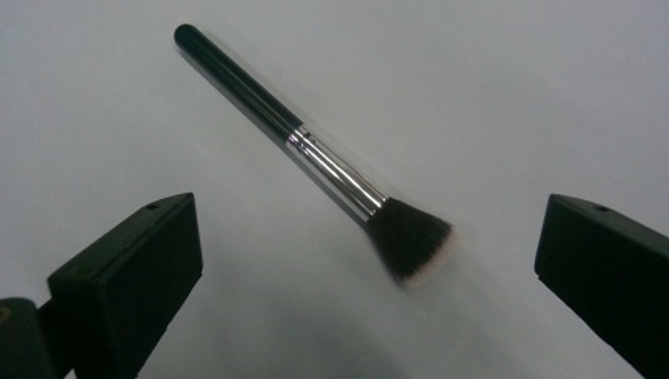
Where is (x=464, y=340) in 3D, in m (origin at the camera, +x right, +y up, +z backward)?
(0.052, -0.060, -0.135)

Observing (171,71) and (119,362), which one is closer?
(119,362)

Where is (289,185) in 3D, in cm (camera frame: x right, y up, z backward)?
(-1.9, 0.2, -14.7)

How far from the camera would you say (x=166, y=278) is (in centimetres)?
7.6

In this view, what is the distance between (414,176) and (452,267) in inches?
1.60

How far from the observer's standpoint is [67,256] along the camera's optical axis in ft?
0.47

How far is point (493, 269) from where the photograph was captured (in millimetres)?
139

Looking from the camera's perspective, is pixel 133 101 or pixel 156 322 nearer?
pixel 156 322

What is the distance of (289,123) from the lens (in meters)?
0.14

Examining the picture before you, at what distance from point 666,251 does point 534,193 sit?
0.09 metres

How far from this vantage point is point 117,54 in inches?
6.29

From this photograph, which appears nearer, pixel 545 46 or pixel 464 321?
pixel 464 321

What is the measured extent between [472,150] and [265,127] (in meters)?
0.09

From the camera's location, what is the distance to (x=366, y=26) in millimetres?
160

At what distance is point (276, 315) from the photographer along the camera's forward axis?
0.453 feet

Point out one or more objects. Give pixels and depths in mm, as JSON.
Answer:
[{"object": "brush", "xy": [316, 158], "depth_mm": 146}]

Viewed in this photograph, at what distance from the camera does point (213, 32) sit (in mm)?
161
